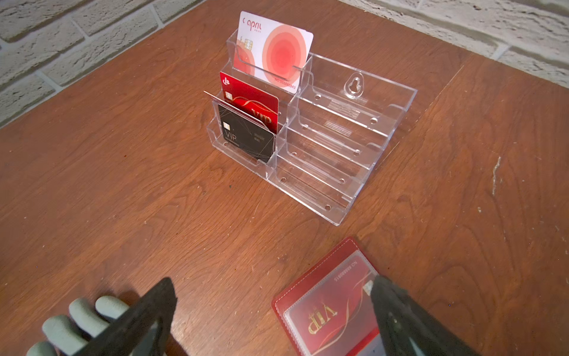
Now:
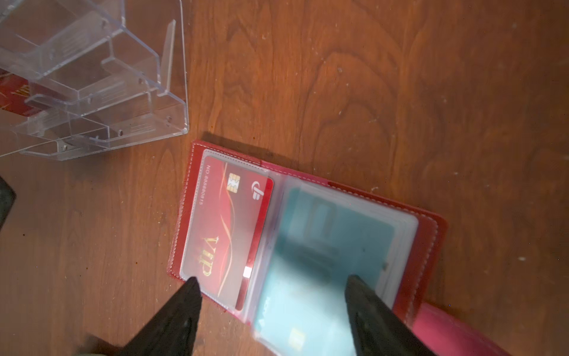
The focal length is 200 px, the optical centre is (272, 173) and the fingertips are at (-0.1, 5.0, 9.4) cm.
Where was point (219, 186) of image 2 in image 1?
[357, 281]
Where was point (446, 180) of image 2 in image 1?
out of view
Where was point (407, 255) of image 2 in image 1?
out of view
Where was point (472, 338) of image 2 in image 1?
out of view
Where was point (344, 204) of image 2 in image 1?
out of view
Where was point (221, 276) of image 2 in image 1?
[322, 343]
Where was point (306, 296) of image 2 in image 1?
out of view
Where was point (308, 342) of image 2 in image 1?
out of view
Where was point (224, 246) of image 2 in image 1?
[338, 323]
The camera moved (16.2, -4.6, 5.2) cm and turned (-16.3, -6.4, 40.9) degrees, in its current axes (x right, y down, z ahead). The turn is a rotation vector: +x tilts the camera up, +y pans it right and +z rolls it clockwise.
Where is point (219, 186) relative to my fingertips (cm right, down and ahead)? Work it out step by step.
In image 1: (357, 281)
Lens distortion: small
With the camera's turn undone = (357, 281) rotated by (16.3, 6.4, -40.9) degrees = (409, 138)
Disparity in x = 409 - 219 = 190 px
Pixels from centre = 409 - 272 = 137 px
Depth = (focal length × move right - pixels from centre × move ahead) / disparity = (200 × 16.2 - 137 × 5.2) / 190 = (3240 - 712.4) / 190 = 2527.6 / 190 = 13.3 cm
Right of the camera = (x - centre x) × depth / focal length = (219 - 272) × 13.3 / 200 = -3.5 cm
Down from the camera = (y - centre y) × depth / focal length = (186 - 173) × 13.3 / 200 = 0.9 cm
From the fingertips = (right, down, depth) - fingertips = (-3.5, 0.9, 13.3) - (-0.1, 5.0, 9.4) = (-3.4, -4.1, 3.9) cm
Between the fingers? no
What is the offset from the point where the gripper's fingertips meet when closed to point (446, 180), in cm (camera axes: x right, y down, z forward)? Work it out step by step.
In image 1: out of view, so can't triangulate
Depth by eye ≈ 9.8 cm
Right of the camera = (x - centre x) × depth / focal length = (446 - 272) × 9.8 / 200 = 8.5 cm
Down from the camera = (y - centre y) × depth / focal length = (180 - 173) × 9.8 / 200 = 0.3 cm
From the fingertips = (right, down, depth) - fingertips = (8.5, 0.3, 9.8) - (-0.1, 5.0, 9.4) = (8.6, -4.7, 0.4) cm
Between the fingers? no
